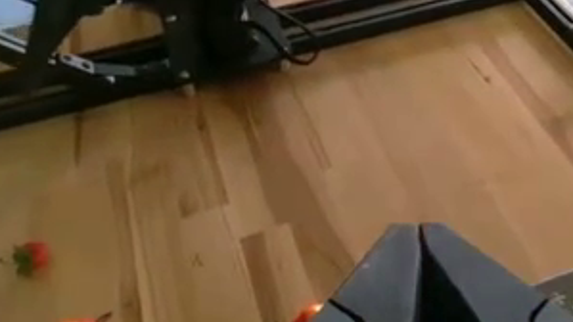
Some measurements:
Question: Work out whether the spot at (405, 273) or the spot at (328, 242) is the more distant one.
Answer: The spot at (328, 242) is farther.

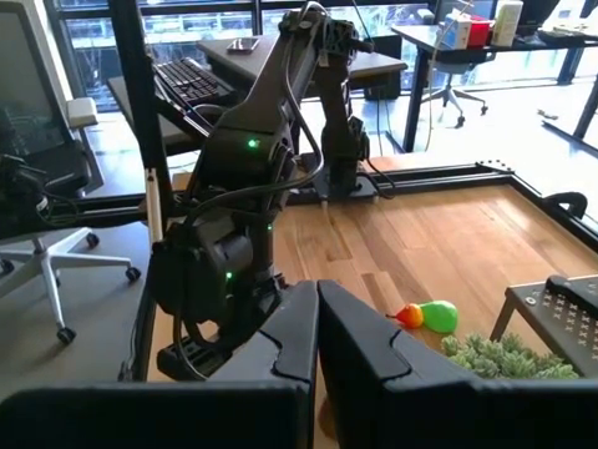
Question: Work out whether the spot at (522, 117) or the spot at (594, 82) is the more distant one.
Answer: The spot at (522, 117) is farther.

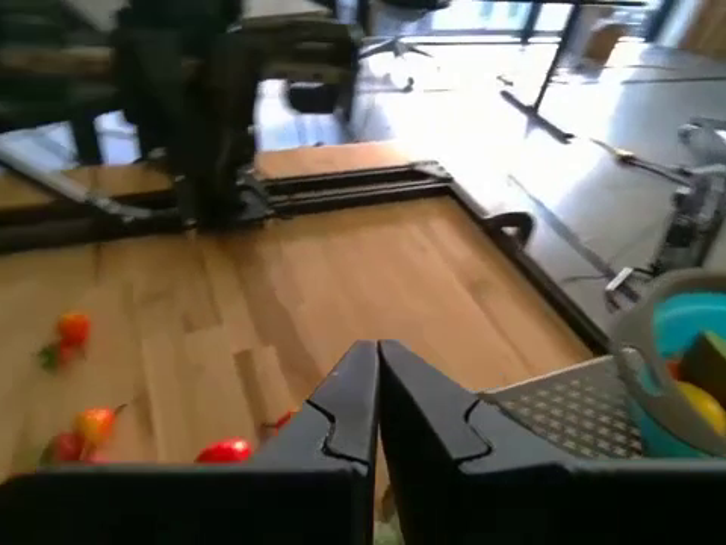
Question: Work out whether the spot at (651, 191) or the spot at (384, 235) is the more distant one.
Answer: The spot at (651, 191) is farther.

